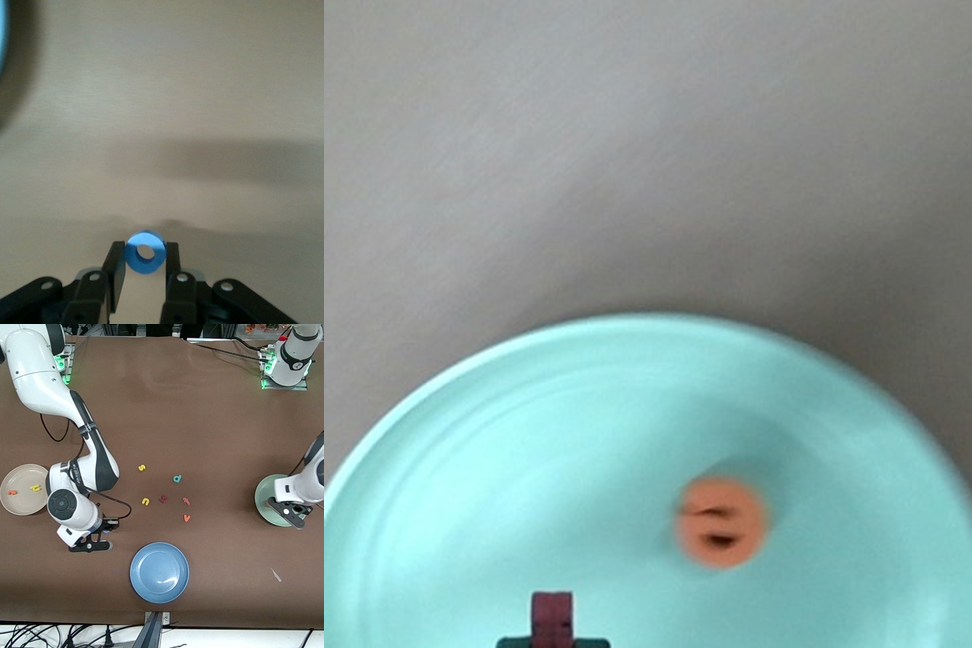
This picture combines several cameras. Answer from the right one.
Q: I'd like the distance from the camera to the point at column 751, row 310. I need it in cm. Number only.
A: 22.1
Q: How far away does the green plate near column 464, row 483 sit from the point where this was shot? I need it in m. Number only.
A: 0.215
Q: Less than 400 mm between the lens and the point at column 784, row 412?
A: yes
